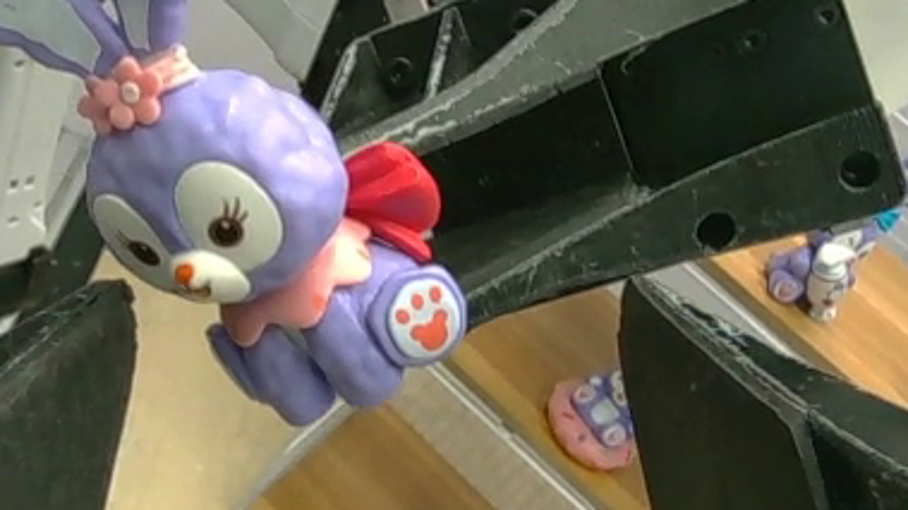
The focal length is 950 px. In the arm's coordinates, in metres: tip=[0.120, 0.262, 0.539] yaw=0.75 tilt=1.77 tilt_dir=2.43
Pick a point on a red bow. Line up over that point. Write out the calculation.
Red bow: at (394, 192)
Going straight down, the gripper lands at: (374, 297)
Offset right in the image: about -0.008 m (measured in the arm's xy plane; from this camera angle, the point appears right of the landing spot)
Offset up in the image: about -0.004 m
Image right, in the arm's axes = (cos(yaw), sin(yaw)) = (cos(0.75), sin(0.75)) = (0.732, 0.682)
Image up, in the arm's axes = (-sin(yaw), cos(yaw)) = (-0.682, 0.732)
Move = offset right * image right + offset up * image up = -0.008 * (0.732, 0.682) + (-0.004) * (-0.682, 0.732) = (-0.003, -0.008) m
Target = tip + move = (0.120, 0.262) + (-0.003, -0.008) = (0.117, 0.254) m
Length of the move = sqrt((-0.003)^2 + (-0.008)^2) = 0.009 m
Lined up before moving (within 0.02 m)? 0.009 < 0.02, so yes
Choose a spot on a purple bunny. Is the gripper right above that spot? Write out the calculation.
Purple bunny: at (228, 199)
Going straight down, the gripper lands at: (374, 297)
Offset right in the image: about -0.030 m
Offset up in the image: about -0.021 m (measured in the arm's xy plane; from this camera angle, the point appears above the landing spot)
Image right, in the arm's axes = (cos(yaw), sin(yaw)) = (cos(0.75), sin(0.75)) = (0.732, 0.682)
Image up, in the arm's axes = (-sin(yaw), cos(yaw)) = (-0.682, 0.732)
Move = offset right * image right + offset up * image up = -0.030 * (0.732, 0.682) + (-0.021) * (-0.682, 0.732) = (-0.008, -0.036) m
Target = tip + move = (0.120, 0.262) + (-0.008, -0.036) = (0.112, 0.226) m
Length of the move = sqrt((-0.008)^2 + (-0.036)^2) = 0.037 m
Lined up (within 0.02 m)? 0.037 >= 0.02, so no
